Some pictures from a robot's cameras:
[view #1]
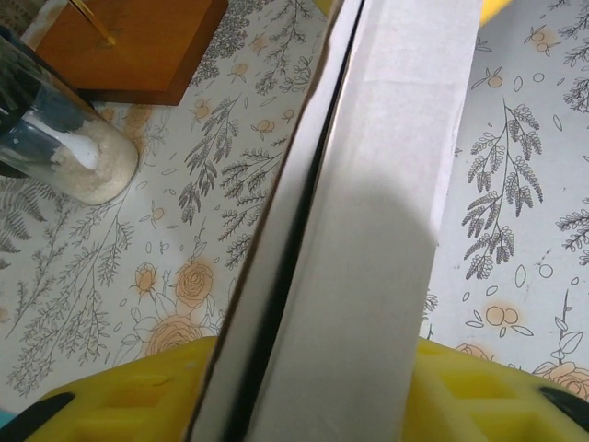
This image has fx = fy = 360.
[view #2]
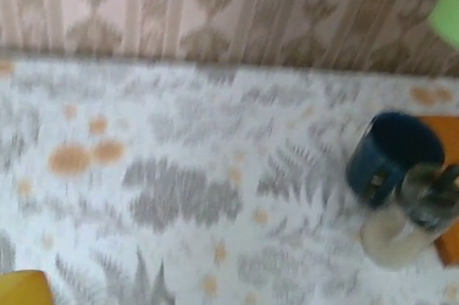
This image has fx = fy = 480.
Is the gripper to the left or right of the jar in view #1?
right

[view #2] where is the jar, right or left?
right

